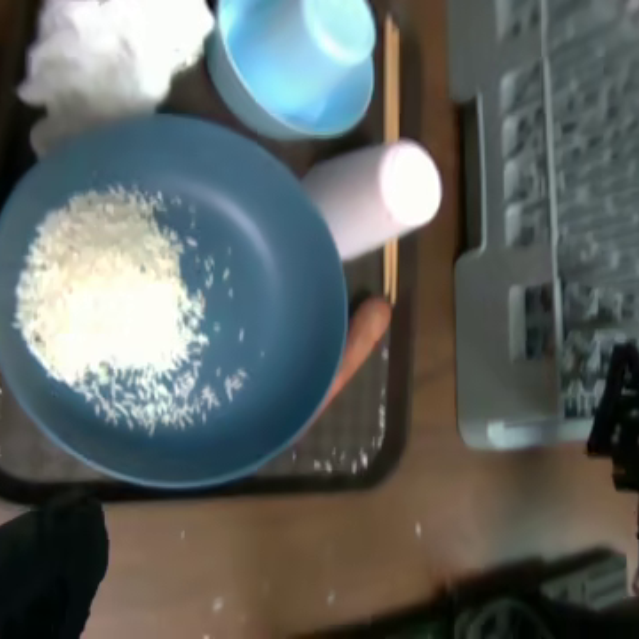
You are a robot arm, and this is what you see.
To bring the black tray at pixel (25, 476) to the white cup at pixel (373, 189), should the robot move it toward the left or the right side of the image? right
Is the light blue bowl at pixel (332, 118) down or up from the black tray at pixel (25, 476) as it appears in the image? up
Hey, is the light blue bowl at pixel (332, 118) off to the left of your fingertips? Yes
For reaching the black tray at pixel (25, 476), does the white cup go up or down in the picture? down
